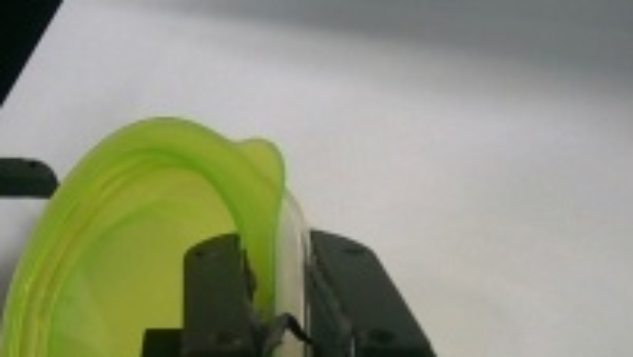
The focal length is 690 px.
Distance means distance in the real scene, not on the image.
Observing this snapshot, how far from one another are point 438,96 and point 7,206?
294mm

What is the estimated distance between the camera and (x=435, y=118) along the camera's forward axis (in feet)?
0.747

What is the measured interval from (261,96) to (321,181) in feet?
0.204

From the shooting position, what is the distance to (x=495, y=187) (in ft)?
0.663

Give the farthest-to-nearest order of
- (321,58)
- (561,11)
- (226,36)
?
(226,36) → (321,58) → (561,11)

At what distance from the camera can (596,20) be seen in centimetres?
20.7

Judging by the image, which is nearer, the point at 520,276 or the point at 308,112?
the point at 520,276

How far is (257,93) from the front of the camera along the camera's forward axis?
0.294 metres

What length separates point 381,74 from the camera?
25.2 cm

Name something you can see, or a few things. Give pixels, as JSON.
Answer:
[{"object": "container", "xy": [99, 301]}]

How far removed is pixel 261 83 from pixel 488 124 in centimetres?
11.3

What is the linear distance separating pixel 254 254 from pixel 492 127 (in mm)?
114

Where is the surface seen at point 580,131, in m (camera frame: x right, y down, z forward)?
(0.068, -0.012, 0.194)

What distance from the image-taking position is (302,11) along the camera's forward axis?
299 millimetres

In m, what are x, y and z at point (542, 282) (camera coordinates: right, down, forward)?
(0.056, 0.027, 0.181)

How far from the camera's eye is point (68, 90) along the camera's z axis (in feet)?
1.388

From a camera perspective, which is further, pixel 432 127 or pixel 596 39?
pixel 432 127

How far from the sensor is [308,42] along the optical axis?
28.7 cm
